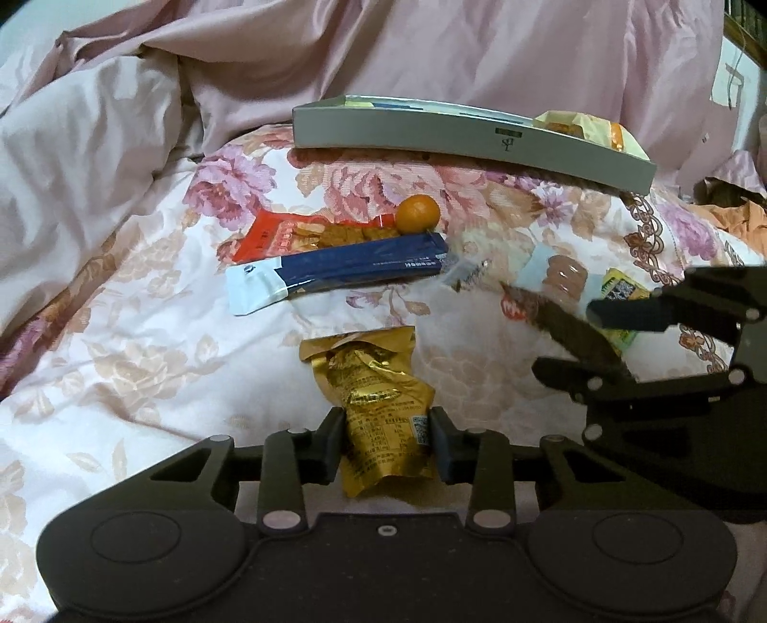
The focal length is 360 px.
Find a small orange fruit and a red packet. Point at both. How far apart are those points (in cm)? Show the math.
Small orange fruit: at (420, 214), depth ≈ 27.1 cm
Red packet: at (293, 235), depth ≈ 28.8 cm
Offset across the image ≈ 10.6 cm
Depth offset = 28.8 - 27.1 = 1.7 cm
Distance = √(offset across the image² + depth offset²) = √(10.6² + 1.7²) = 10.7 cm
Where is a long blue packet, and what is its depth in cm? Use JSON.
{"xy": [336, 276], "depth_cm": 23.8}
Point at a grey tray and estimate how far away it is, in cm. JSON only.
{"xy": [456, 137], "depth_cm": 26.6}
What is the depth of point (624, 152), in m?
0.269
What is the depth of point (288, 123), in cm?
44.0
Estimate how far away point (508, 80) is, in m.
0.484
